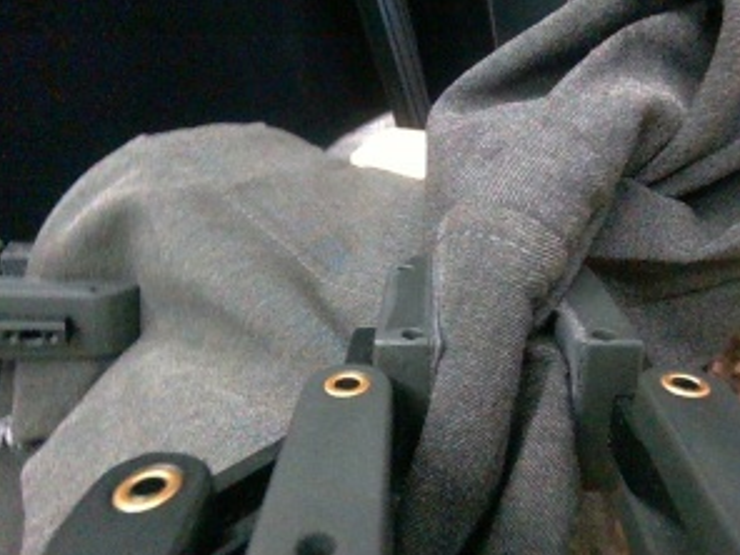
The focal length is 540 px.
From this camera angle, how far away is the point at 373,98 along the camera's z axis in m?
1.561

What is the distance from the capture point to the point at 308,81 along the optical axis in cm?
136.9

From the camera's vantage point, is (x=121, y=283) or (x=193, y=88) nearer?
(x=121, y=283)

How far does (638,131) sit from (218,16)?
1.228m

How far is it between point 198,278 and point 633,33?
0.130 metres

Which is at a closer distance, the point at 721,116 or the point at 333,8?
the point at 721,116

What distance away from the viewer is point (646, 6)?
110 millimetres

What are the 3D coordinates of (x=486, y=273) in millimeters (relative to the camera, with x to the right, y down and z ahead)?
(18, -1, 84)

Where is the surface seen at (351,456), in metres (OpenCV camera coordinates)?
(-0.002, 0.020, 0.062)

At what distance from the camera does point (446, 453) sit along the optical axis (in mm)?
77

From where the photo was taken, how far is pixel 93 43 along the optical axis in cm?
98.1

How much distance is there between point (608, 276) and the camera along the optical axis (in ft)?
0.374

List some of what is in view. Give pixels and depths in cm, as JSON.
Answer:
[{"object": "garment", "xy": [601, 166], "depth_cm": 8.6}]

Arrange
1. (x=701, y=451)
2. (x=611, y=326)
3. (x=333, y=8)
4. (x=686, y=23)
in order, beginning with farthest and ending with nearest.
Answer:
(x=333, y=8), (x=686, y=23), (x=611, y=326), (x=701, y=451)

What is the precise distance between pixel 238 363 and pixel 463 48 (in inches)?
56.33

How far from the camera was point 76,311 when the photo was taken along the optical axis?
17.0 centimetres

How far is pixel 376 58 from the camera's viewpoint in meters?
1.501

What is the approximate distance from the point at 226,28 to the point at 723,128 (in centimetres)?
123.5
